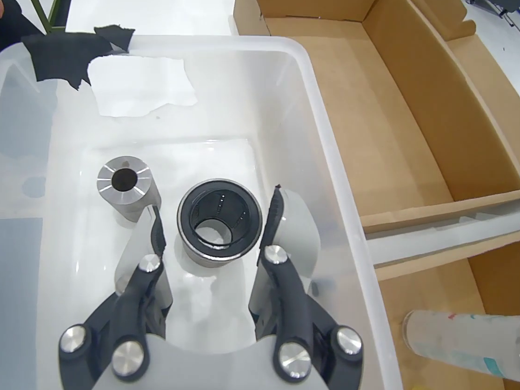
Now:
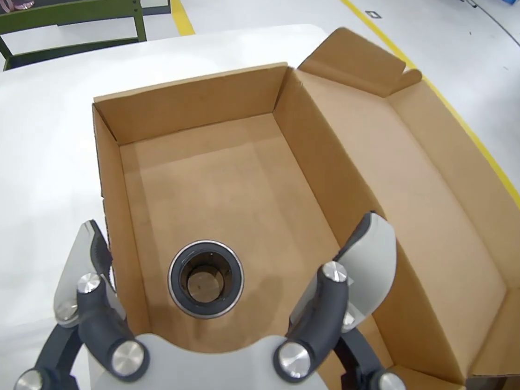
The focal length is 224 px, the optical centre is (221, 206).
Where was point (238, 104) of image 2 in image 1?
[340, 5]
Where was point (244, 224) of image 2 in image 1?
[342, 91]
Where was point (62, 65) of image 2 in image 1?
out of view
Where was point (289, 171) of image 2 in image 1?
[375, 66]
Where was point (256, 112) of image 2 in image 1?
[349, 19]
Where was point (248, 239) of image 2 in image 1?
[345, 101]
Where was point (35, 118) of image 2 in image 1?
out of view
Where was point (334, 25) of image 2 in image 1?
hidden
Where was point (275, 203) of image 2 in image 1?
[365, 83]
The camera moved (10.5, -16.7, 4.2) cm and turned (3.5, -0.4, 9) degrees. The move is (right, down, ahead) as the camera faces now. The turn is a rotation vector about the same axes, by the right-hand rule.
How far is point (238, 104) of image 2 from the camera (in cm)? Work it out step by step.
In image 1: (340, 5)
Lens distortion: too large to triangulate
Estimated depth ≈ 26.4 cm
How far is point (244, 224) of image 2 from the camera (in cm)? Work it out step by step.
In image 1: (342, 91)
Lens distortion: too large to triangulate
Estimated depth ≈ 23.2 cm
